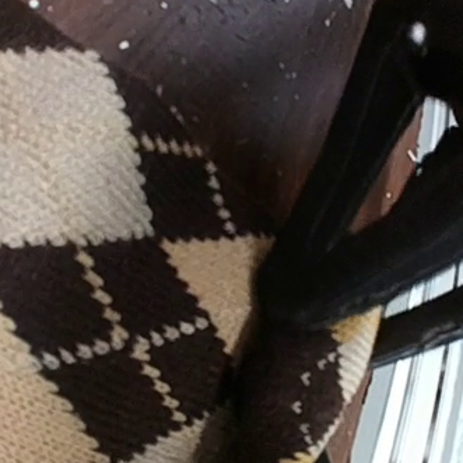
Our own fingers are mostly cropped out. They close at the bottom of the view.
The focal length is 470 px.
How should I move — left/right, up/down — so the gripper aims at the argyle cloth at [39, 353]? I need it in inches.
left by 1.2 inches, up by 1.8 inches
